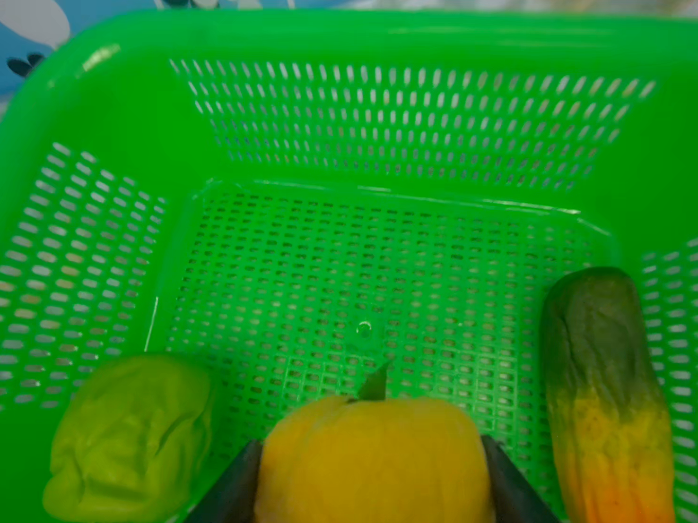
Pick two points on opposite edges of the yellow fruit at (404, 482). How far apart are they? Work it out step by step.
Physical size ≈ 5.7 cm
Edges: (260, 482), (490, 482)
Size in the image = 490 − 260 = 230 px
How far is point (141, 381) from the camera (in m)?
0.15
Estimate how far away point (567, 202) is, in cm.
20.5
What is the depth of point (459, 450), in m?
0.08
